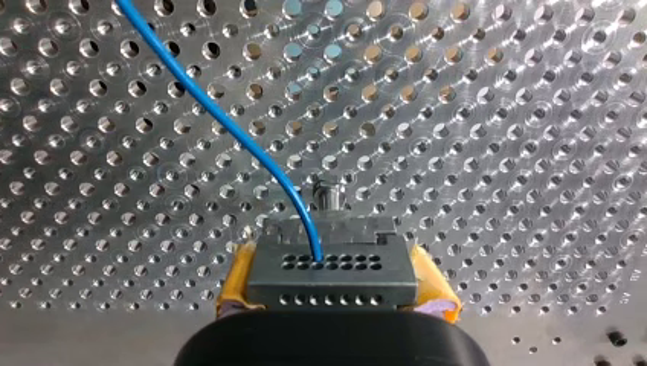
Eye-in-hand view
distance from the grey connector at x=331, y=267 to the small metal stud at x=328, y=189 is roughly 134 mm
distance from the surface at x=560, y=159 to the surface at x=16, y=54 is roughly 292 mm
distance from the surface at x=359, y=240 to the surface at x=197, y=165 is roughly 151 mm
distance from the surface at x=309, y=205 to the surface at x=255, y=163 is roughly 40 mm
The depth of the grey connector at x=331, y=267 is 130 mm.
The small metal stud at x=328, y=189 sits 262 mm from the camera.
